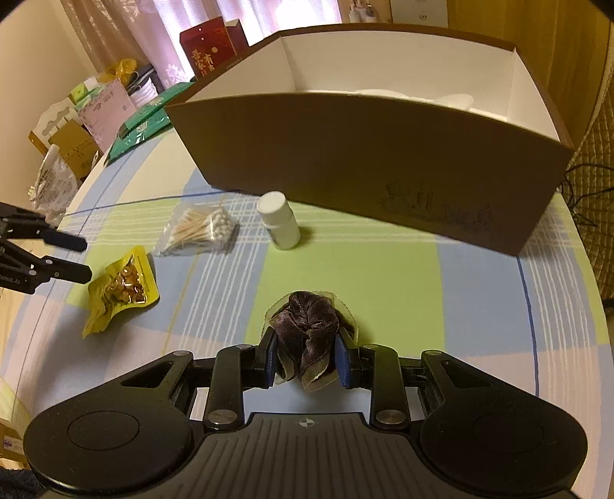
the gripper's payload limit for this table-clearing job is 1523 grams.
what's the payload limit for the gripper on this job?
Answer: the gripper's payload limit is 1523 grams.
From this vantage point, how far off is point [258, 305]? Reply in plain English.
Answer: Judging by eye, point [258, 305] is 23.0 centimetres from the camera.
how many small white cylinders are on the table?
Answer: just one
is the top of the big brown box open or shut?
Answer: the top of the box is open.
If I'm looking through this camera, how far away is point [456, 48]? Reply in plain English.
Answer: The camera is separated from point [456, 48] by 24.7 centimetres.
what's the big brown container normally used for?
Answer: holding or storing things
